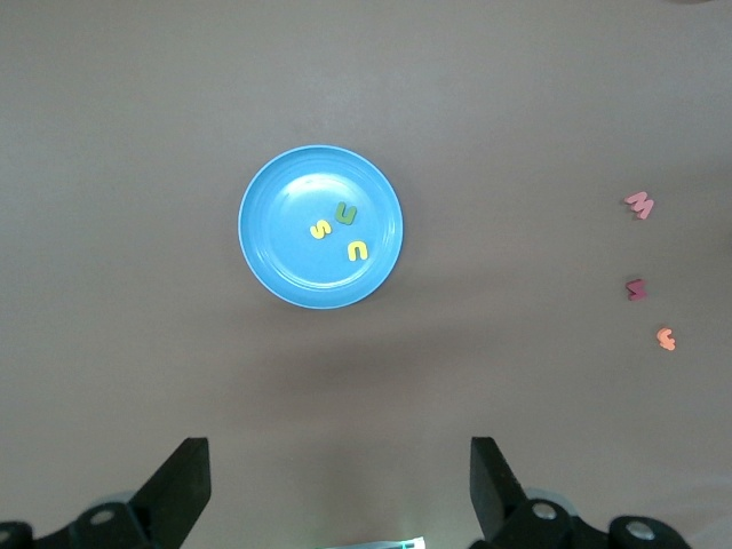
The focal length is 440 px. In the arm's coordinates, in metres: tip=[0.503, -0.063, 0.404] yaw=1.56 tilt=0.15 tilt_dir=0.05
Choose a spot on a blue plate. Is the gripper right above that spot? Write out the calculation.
Blue plate: at (321, 212)
Going straight down, the gripper lands at: (357, 254)
Offset right in the picture: about -0.044 m
Offset up in the picture: about 0.054 m
Picture right, in the arm's axes = (cos(yaw), sin(yaw)) = (cos(1.56), sin(1.56)) = (0.011, 1.000)
Picture up, in the arm's axes = (-sin(yaw), cos(yaw)) = (-1.000, 0.011)
Move = offset right * picture right + offset up * picture up = -0.044 * (0.011, 1.000) + 0.054 * (-1.000, 0.011) = (-0.054, -0.043) m
Goal = tip + move = (0.503, -0.063) + (-0.054, -0.043) = (0.449, -0.106) m
Length of the move = sqrt((-0.054)^2 + (-0.043)^2) = 0.069 m
Lined up (within 0.02 m)? 0.069 >= 0.02, so no
